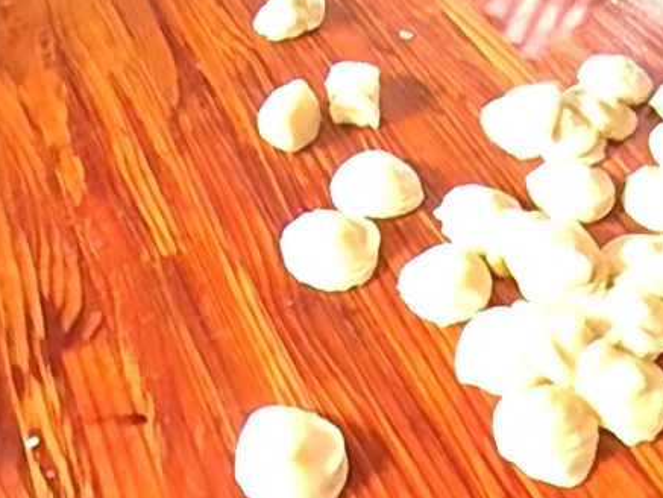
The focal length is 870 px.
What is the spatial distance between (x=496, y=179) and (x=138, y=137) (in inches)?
14.85

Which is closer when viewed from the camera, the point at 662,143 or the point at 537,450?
the point at 537,450

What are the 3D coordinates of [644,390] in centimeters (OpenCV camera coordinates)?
(25.1, 11.4, 69.2)

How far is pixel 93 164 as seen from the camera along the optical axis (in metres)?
0.896

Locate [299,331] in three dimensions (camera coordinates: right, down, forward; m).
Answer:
(-0.027, 0.071, 0.756)

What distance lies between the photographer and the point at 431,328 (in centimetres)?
75.8

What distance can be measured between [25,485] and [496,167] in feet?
1.767

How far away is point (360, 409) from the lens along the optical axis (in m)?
0.712

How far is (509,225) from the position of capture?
80.8 cm

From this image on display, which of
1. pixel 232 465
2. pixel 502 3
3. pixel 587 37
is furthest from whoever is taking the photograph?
pixel 587 37

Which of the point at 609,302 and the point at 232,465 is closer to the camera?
the point at 232,465

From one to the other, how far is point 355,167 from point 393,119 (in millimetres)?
116

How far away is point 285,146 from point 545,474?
1.417ft

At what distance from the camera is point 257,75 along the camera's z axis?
1.024 m

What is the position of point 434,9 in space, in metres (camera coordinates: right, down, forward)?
(0.133, -0.308, 1.104)

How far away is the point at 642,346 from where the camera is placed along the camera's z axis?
72.3 cm

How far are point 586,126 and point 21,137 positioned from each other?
58.6cm

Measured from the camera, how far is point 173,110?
0.954 meters

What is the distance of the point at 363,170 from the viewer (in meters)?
0.866

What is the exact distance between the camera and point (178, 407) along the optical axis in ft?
2.303

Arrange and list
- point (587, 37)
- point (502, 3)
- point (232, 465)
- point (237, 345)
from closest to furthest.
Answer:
point (232, 465) → point (237, 345) → point (502, 3) → point (587, 37)

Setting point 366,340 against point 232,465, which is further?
point 366,340

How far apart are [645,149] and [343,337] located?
415 mm
